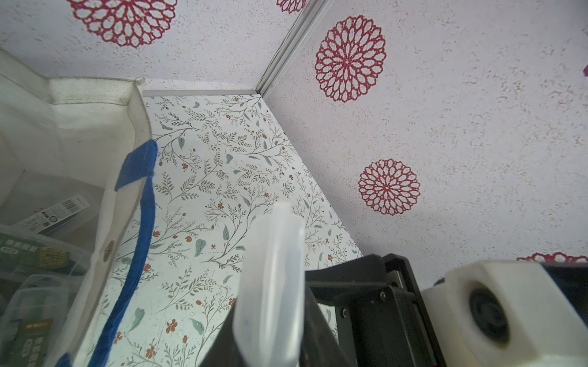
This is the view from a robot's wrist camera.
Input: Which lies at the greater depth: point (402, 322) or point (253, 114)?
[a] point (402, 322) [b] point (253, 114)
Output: b
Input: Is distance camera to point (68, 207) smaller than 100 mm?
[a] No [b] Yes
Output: a
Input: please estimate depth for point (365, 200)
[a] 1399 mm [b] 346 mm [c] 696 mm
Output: c
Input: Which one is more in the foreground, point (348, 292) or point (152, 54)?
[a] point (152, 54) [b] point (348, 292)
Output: b
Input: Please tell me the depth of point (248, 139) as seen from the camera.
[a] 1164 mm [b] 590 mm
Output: b
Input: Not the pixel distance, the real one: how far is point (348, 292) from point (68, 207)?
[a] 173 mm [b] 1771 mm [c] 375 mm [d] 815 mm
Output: c
